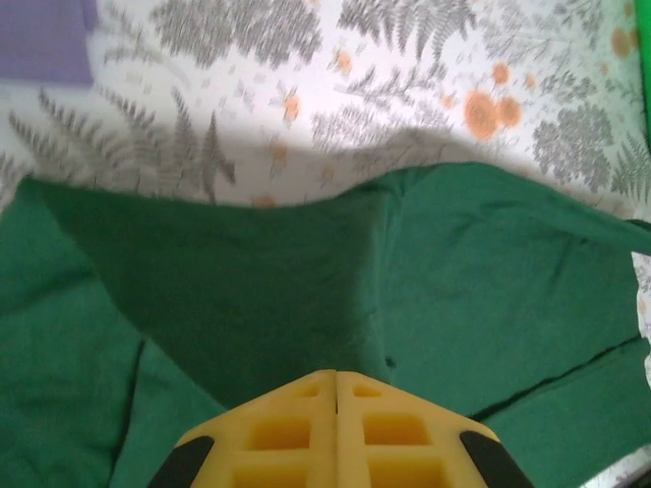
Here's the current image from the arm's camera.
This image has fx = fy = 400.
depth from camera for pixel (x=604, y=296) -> 46.1 cm
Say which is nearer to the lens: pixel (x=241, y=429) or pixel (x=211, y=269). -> Pixel (x=241, y=429)
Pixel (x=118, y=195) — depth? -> 23.2 cm
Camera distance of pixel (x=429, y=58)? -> 35.4 cm
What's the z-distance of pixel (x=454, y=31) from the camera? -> 36.9 cm
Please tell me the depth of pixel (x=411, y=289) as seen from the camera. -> 33.5 cm
